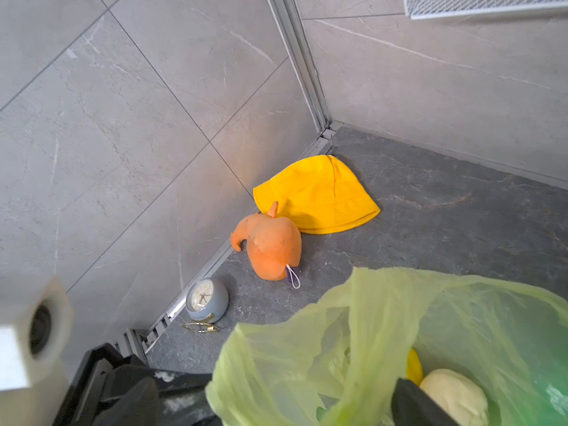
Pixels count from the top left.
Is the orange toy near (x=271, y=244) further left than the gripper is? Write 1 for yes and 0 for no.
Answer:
1
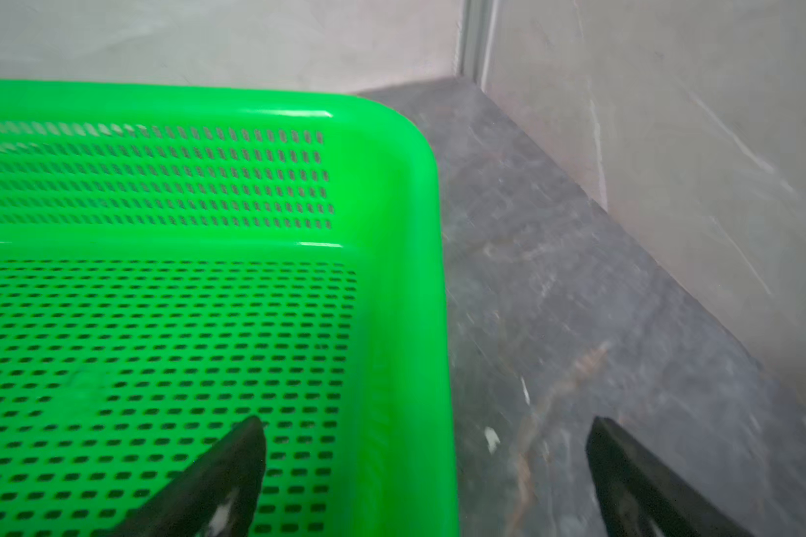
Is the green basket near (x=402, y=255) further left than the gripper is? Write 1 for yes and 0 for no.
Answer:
1
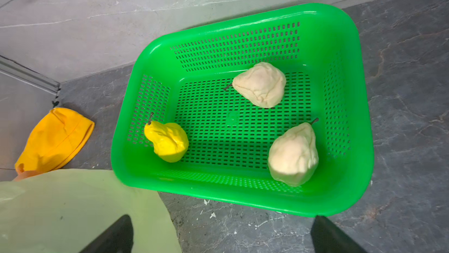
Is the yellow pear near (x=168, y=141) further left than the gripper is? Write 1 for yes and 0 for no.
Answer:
1
